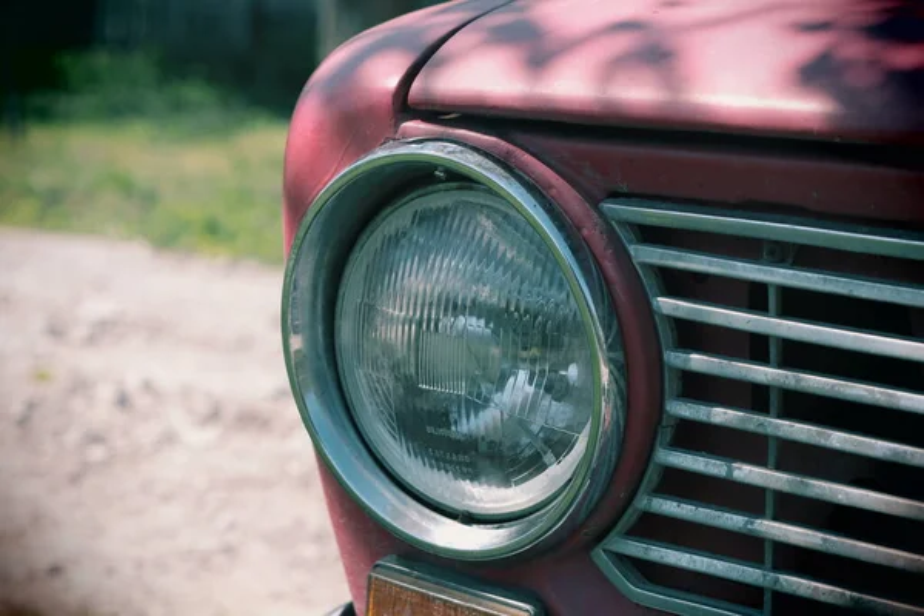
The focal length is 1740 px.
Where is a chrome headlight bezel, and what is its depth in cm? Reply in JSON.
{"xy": [322, 365], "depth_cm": 93.8}
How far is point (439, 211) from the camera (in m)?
0.897
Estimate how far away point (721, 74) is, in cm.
81.4
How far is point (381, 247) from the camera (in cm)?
91.7
